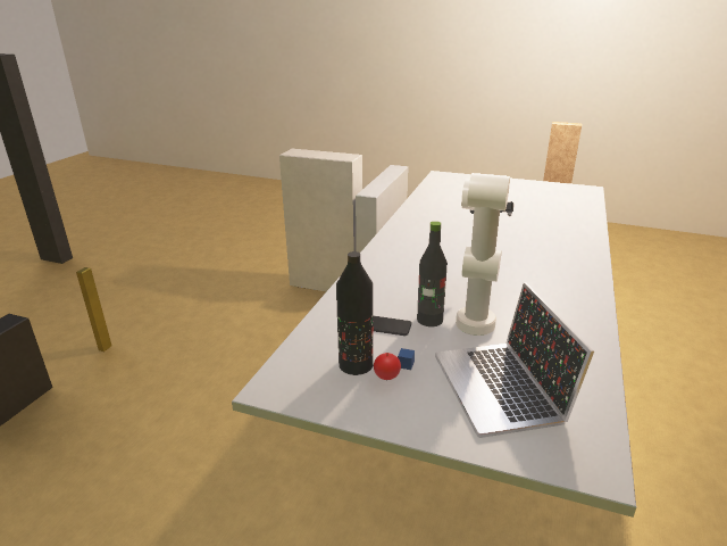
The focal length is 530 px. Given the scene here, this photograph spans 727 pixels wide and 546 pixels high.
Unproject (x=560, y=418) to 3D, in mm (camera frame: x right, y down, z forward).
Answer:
(432, 317, 1167)

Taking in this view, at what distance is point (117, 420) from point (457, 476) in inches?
52.15

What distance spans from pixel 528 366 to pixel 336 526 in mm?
832

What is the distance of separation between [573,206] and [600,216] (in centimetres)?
14.5

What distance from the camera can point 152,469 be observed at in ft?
6.172

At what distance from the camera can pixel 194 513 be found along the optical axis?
171.8 centimetres

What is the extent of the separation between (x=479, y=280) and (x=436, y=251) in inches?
5.39

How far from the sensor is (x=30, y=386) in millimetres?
2170

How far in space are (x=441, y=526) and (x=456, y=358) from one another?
0.652 meters

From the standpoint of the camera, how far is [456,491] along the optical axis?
1.785 meters

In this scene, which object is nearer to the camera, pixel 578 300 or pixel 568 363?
pixel 568 363

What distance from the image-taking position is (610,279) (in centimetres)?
176.0

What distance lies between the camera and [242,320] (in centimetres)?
274.6

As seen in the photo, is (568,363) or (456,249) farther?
(456,249)

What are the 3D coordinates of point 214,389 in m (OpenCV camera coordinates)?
(-0.634, 0.494, 2.261)

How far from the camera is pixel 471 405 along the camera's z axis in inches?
47.44

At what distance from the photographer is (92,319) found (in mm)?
2425

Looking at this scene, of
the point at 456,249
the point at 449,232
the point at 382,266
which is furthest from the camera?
the point at 449,232

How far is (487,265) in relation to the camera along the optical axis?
1.384m

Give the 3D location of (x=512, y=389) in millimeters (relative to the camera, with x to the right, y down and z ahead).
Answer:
(351, 273, 1251)

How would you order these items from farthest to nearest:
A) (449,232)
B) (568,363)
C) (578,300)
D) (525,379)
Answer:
(449,232) > (578,300) > (525,379) > (568,363)

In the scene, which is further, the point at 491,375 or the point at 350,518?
the point at 350,518

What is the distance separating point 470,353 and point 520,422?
26.0 cm
